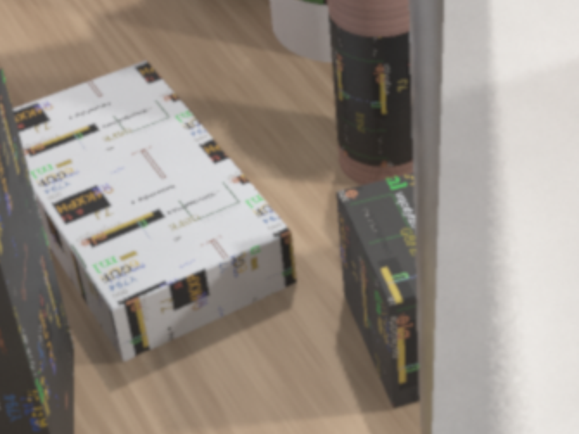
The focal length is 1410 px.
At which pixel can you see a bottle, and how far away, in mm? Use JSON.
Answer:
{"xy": [372, 31], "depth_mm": 669}

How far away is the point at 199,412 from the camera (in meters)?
0.64

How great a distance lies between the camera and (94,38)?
0.85m

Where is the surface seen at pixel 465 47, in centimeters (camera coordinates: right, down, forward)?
(4.1, -3.9, 32.4)

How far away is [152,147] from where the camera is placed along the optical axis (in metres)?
0.72

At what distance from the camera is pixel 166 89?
0.76 meters

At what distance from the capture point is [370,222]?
0.62m

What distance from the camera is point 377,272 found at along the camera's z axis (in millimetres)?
597

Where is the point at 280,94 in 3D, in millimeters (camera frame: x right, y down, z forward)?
(-5, -69, 802)

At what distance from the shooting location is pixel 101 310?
0.66 m

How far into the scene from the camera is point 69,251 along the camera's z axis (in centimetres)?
67.7
